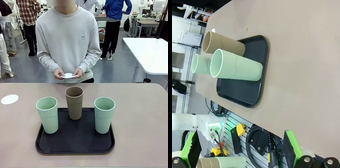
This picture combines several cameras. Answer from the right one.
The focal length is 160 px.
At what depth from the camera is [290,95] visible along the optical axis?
1.377 ft

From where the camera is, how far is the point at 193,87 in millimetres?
4086

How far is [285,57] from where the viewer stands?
17.92 inches

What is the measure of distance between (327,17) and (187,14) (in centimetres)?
347.0

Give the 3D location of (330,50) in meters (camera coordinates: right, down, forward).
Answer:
(0.180, -0.081, 0.340)

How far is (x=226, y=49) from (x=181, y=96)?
3976 mm

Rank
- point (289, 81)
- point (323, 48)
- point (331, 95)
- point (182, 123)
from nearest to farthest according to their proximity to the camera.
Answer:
point (331, 95) → point (323, 48) → point (289, 81) → point (182, 123)

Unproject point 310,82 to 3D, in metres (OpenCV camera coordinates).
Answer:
(0.138, -0.006, 0.376)

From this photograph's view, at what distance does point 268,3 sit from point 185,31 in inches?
155.02

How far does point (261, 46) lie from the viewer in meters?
0.548

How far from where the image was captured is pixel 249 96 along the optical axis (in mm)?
565

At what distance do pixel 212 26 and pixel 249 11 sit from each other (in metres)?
0.448

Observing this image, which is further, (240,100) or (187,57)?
(187,57)

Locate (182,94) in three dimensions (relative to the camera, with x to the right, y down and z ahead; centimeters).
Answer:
(-196.5, 25.9, 384.1)

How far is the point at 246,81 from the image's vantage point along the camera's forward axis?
59.1cm

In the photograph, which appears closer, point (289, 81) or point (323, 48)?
point (323, 48)

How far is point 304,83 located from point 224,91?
428 millimetres

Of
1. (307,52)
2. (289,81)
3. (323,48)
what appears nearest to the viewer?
(323,48)

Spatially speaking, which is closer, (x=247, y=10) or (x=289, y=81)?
(x=289, y=81)

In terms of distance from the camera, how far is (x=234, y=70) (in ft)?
1.467

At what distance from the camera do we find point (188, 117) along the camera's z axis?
2.875 feet

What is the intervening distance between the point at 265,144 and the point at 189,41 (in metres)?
3.903

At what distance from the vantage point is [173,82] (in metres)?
3.743
